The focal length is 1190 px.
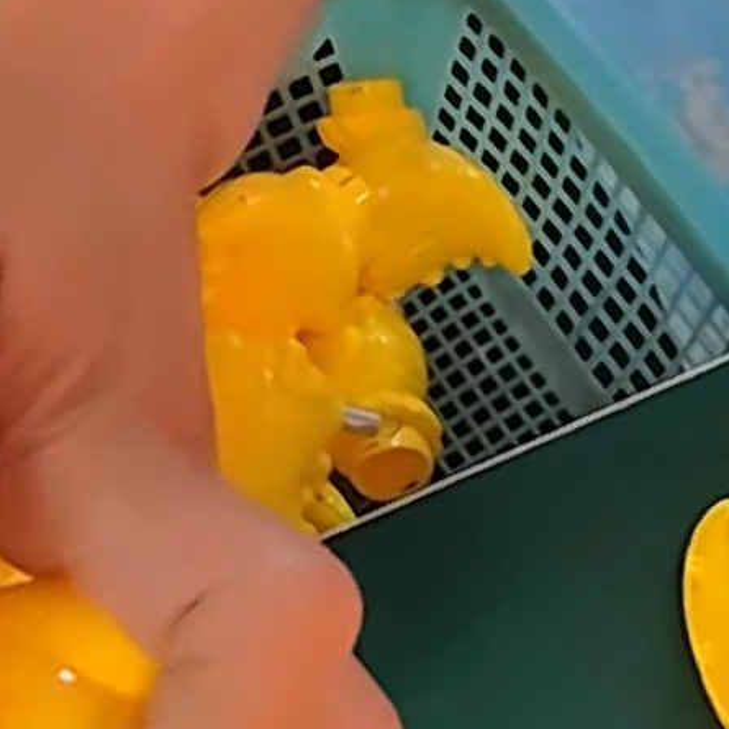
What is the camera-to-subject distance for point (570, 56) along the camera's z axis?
317 millimetres

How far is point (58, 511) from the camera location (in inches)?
5.33

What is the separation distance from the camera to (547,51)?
321 mm

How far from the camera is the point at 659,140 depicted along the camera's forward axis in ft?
1.000

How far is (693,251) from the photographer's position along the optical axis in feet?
0.984

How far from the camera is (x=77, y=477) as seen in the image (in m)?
0.134

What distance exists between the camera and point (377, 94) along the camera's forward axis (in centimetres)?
36.4

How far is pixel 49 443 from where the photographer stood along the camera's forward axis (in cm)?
13.8
